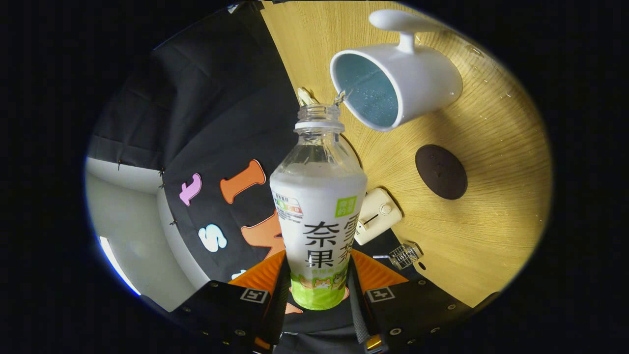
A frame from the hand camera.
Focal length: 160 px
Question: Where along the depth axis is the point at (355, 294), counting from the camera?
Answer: In camera coordinates, the point at (355, 294) has a depth of 7.5 centimeters.

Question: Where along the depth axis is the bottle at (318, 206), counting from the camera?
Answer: In camera coordinates, the bottle at (318, 206) has a depth of 7.9 centimeters.

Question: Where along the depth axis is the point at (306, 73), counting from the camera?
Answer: In camera coordinates, the point at (306, 73) has a depth of 40.2 centimeters.

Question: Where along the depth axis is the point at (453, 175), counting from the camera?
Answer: In camera coordinates, the point at (453, 175) has a depth of 16.4 centimeters.

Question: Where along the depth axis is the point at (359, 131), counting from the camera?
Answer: In camera coordinates, the point at (359, 131) has a depth of 39.6 centimeters.

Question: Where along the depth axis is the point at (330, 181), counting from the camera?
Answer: In camera coordinates, the point at (330, 181) has a depth of 7.8 centimeters.

